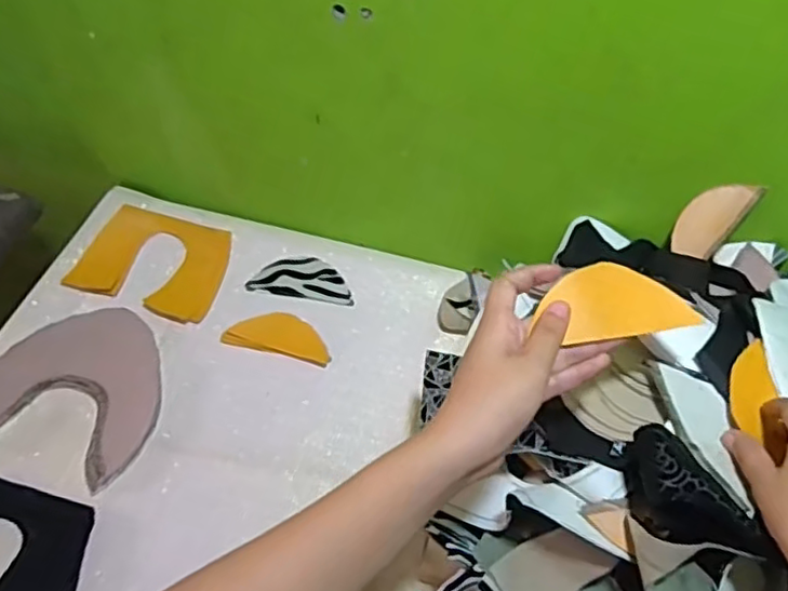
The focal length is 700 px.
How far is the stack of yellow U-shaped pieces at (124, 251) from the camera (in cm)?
77.2
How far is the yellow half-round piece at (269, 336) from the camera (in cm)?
73.4
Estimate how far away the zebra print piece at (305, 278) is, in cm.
78.5
